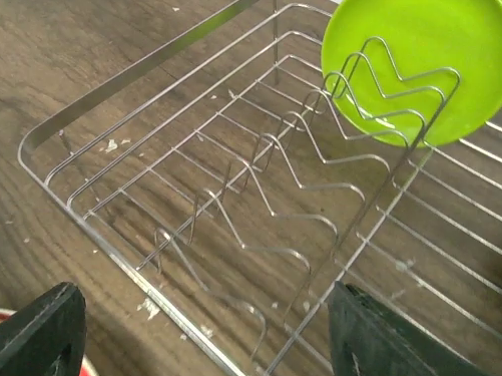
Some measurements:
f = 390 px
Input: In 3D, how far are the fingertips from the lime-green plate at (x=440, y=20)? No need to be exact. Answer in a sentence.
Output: Right now, the lime-green plate at (x=440, y=20) is 32cm from the gripper tips.
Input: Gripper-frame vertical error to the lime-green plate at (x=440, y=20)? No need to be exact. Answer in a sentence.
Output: The up/down offset of the lime-green plate at (x=440, y=20) from the tool axis, in the tool frame, is 5cm up.
